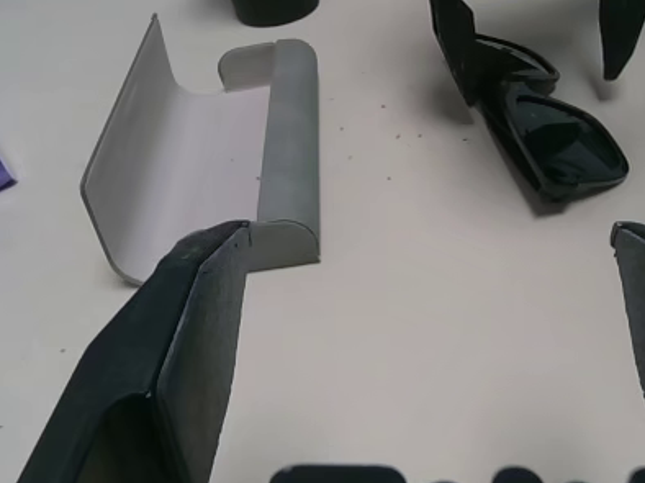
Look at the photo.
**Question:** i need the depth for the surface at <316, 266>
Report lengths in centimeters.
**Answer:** 26.4

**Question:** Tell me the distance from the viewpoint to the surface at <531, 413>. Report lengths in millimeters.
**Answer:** 197

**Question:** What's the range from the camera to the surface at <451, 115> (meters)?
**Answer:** 0.319

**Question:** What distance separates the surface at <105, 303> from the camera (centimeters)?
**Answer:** 27.4

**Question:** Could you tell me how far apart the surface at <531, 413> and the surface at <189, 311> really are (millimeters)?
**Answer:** 140

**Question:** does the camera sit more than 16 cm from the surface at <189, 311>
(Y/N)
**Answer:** N.

